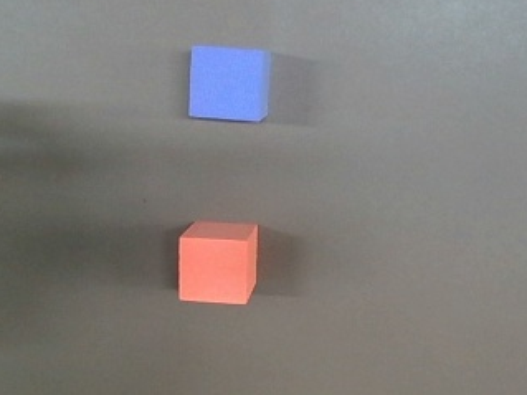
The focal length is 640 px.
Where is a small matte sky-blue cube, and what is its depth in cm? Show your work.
Position in the image: (228, 76)
Edge pixels: (191, 81), (268, 86)
Apparent size = √((268 − 191)² + (86 − 81)²) = 77 px
Physical size ≈ 6.6 cm
Distance = focal length × physical size ÷ apparent size = 640 × 6.6 ÷ 77 = 54.9 cm
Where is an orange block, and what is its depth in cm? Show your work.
Position in the image: (218, 252)
Edge pixels: (178, 260), (256, 264)
Apparent size = √((256 − 178)² + (264 − 260)²) = 78 px
Physical size ≈ 6.9 cm
Distance = focal length × physical size ÷ apparent size = 640 × 6.9 ÷ 78 = 56.6 cm
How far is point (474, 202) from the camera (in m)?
0.614
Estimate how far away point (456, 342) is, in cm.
64.4
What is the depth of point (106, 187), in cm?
62.4
